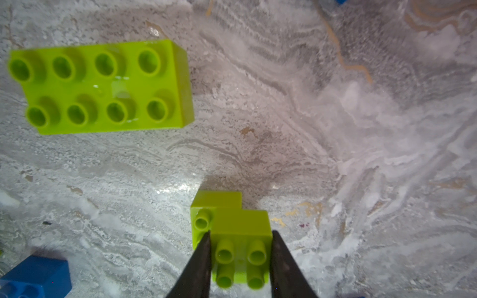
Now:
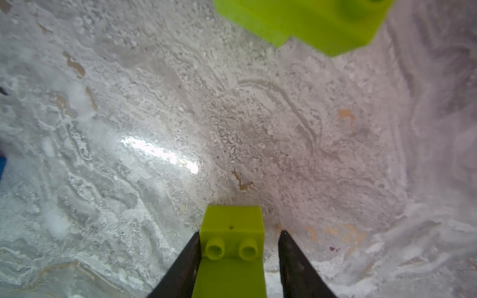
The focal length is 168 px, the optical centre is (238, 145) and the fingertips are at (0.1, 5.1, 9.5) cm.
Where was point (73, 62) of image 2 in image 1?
[74, 188]
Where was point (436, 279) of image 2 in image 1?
[411, 210]
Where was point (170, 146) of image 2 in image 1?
[149, 209]
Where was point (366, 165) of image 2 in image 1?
[285, 155]
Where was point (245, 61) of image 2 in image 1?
[163, 136]
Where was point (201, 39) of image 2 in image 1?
[131, 138]
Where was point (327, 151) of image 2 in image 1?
[251, 160]
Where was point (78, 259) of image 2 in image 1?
out of view
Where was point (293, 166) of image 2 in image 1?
[234, 182]
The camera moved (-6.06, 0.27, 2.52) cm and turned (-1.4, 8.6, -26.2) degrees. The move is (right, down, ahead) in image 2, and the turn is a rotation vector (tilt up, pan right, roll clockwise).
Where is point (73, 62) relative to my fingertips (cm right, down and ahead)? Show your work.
In image 1: (74, 188)
Lens distortion: small
With the camera's turn undone = (74, 188) rotated by (1.4, -8.6, 26.2) degrees = (15, 94)
Shift in x = 15 − 73 = -58 px
Pixels from centre = 15 − 238 = -223 px
Depth = (focal length × move right − pixels from centre × move ahead) ÷ shift = (168 × (-6.06) − (-223) × 2.52) ÷ (-58) = (-1018.08 − (-561.96)) ÷ (-58) = -456.12 ÷ (-58) = 7.9 cm
Right of the camera ≈ -7.8 cm
Down from the camera ≈ -3.7 cm
From the fingertips = (right, down, depth) − fingertips = (-7.8, -3.7, 7.9) − (0.1, 5.1, 9.5) = (-7.9, -8.8, -1.6) cm
Would the fingertips close on that exact spot? no
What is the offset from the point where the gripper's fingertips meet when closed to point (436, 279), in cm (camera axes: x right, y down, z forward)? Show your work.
In image 1: (411, 210)
Lens distortion: small
With the camera's turn undone = (411, 210) rotated by (1.4, -8.6, 26.2) degrees = (327, 254)
Shift in x = 327 − 436 = -109 px
Pixels from centre = 327 − 238 = 89 px
Depth = (focal length × move right − pixels from centre × move ahead) ÷ shift = (168 × (-6.06) − 89 × 2.52) ÷ (-109) = (-1018.08 − 224.28) ÷ (-109) = -1242.36 ÷ (-109) = 11.4 cm
Right of the camera ≈ 13.5 cm
Down from the camera ≈ 8.5 cm
From the fingertips = (right, down, depth) − fingertips = (13.5, 8.5, 11.4) − (0.1, 5.1, 9.5) = (13.4, 3.4, 1.9) cm
Would the fingertips close on that exact spot? no
